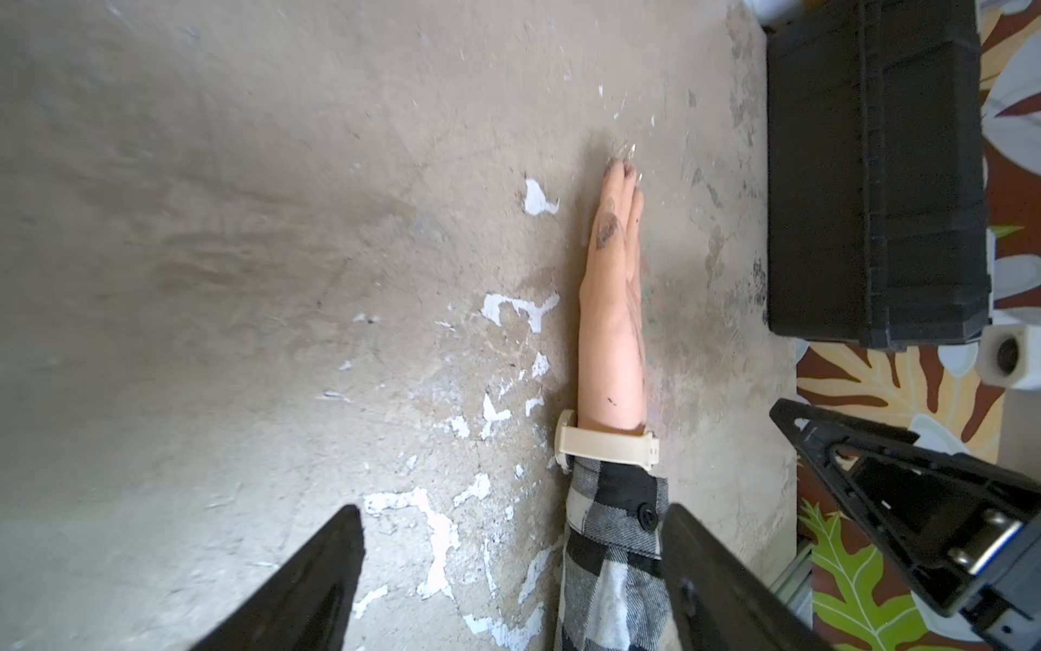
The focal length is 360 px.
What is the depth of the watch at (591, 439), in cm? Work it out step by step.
Real size ≈ 6.1 cm
Opposite edges: (554, 439), (658, 440)
Apparent size = √((658 − 554)² + (440 − 439)²) = 104 px
Distance from the camera = focal length × real size / apparent size = 360 × 6.1 / 104 = 21.1 cm
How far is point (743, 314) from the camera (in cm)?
43.8
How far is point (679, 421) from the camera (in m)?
0.339
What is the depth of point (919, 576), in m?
0.164
